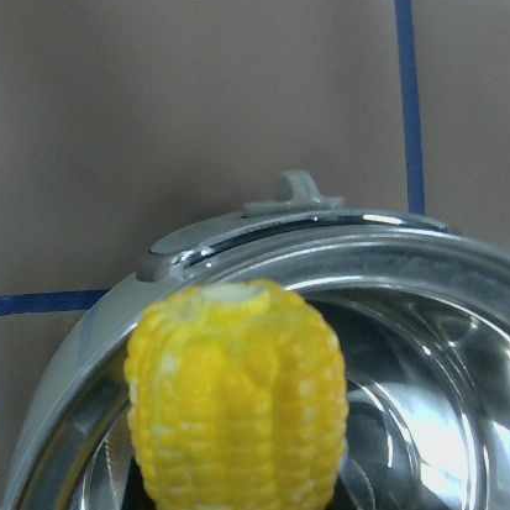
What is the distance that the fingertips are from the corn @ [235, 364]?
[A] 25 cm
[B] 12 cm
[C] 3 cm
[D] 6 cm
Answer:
[D]
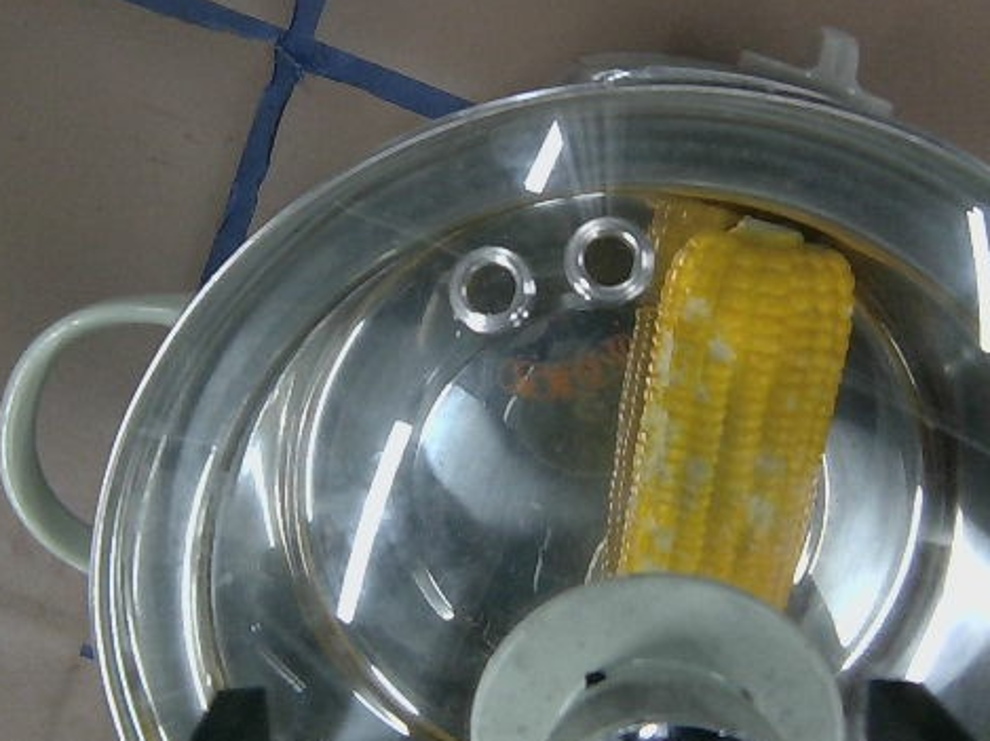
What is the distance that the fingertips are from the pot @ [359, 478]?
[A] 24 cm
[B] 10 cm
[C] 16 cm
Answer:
[C]
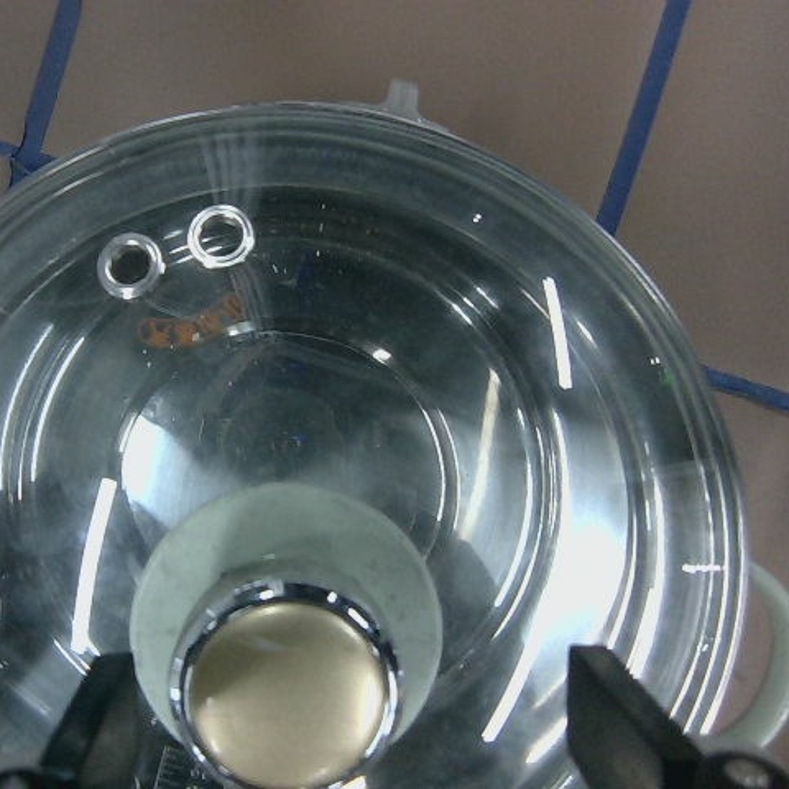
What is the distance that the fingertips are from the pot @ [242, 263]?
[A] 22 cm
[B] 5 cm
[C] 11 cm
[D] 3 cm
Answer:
[C]
